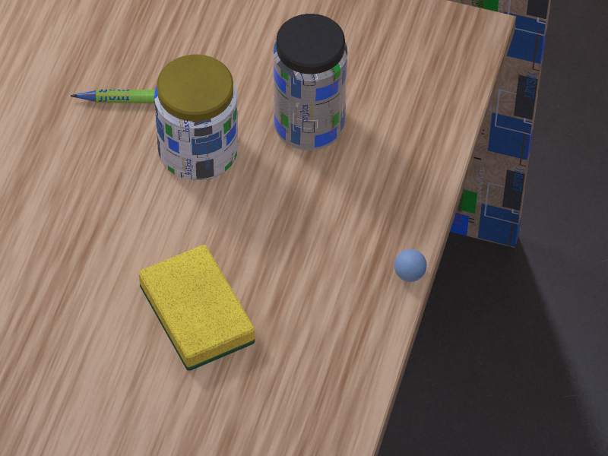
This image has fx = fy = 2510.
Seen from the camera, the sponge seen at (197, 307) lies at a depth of 246 cm.
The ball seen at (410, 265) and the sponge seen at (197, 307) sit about 22 cm from each other.
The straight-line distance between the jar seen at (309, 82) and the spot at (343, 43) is 5 cm.
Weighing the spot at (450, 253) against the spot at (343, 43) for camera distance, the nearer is the spot at (343, 43).
